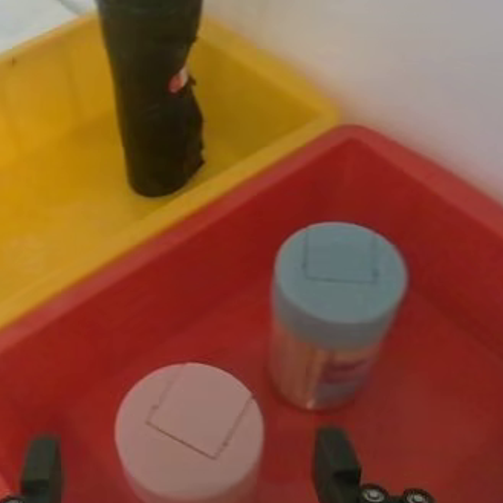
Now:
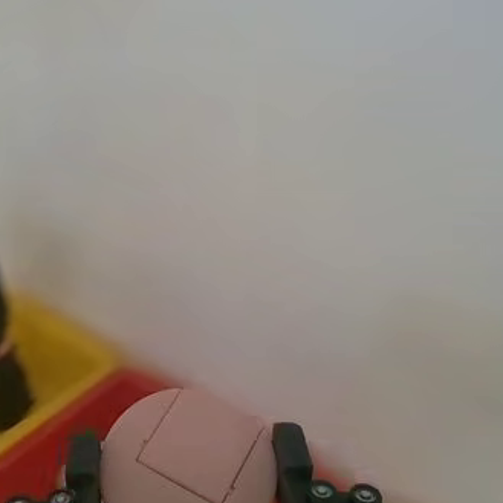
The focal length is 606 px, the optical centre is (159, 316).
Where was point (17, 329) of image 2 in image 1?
[196, 58]
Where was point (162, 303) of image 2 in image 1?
[449, 23]
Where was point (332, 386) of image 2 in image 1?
out of view
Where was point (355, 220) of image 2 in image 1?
out of view
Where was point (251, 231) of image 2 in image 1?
out of view
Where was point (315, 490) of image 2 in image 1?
on the gripper
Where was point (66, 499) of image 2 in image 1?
on the gripper
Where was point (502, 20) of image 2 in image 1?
out of view
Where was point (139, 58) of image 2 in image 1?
out of view
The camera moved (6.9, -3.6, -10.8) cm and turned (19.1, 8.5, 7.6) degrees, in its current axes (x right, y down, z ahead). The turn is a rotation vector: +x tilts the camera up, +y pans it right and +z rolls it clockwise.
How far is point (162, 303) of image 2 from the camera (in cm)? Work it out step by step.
In image 1: (449, 23)
Lens distortion: small
With the camera's turn undone = (449, 23) rotated by (-19.1, -8.5, -7.6) degrees = (300, 229)
Parallax in x = 300 - 162 = 138 px
Pixels from centre = 300 - 159 = 141 px
Depth = (focal length × move right - pixels from centre × move ahead) / parallax = (606 × 6.9 - 141 × (-10.8)) / 138 = (4181.4 - (-1522.8)) / 138 = 5704.2 / 138 = 41.3 cm
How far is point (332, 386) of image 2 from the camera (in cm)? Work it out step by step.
In image 1: out of view, so can't triangulate
Estimated depth ≈ 33.7 cm
